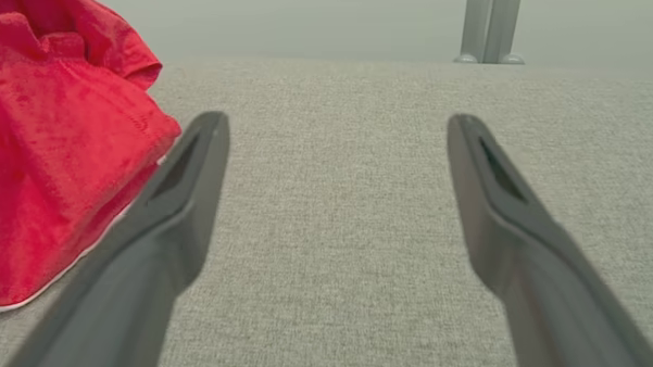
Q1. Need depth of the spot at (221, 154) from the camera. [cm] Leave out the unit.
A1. 10.1

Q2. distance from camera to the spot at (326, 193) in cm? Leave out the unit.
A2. 31.2

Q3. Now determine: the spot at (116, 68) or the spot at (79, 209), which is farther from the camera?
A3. spot at (116, 68)

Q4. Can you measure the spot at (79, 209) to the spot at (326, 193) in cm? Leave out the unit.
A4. 13.1

